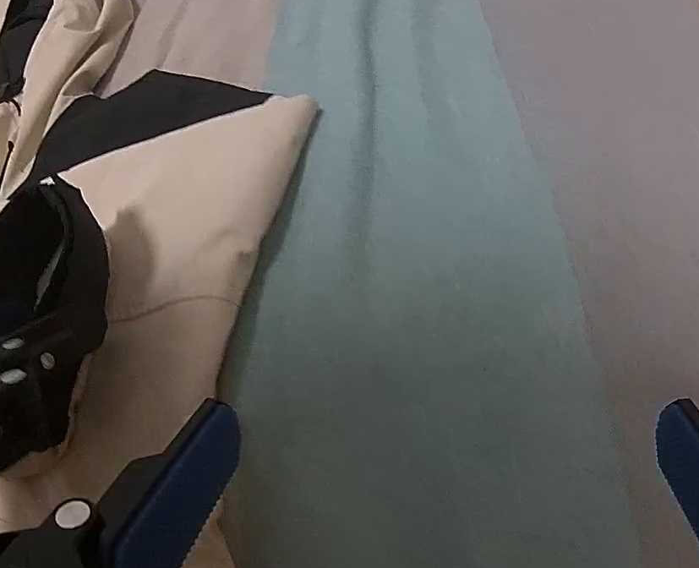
Going straight from the surface at x=352, y=63 to the surface at x=299, y=224 covers 11.0 centimetres.
Going straight from the surface at x=508, y=333 to the surface at x=571, y=337 covers 2.4 centimetres.
Going straight from the surface at x=506, y=528 to the surface at x=150, y=19 covers 42.6 centimetres.
Of the surface at x=299, y=224 and the surface at x=508, y=333, the one sitting further away is the surface at x=299, y=224.
The depth of the surface at x=466, y=142 is 23.6 centimetres.
Of the two, the surface at x=352, y=63 and the surface at x=150, y=19, the one nearest the camera is the surface at x=352, y=63.
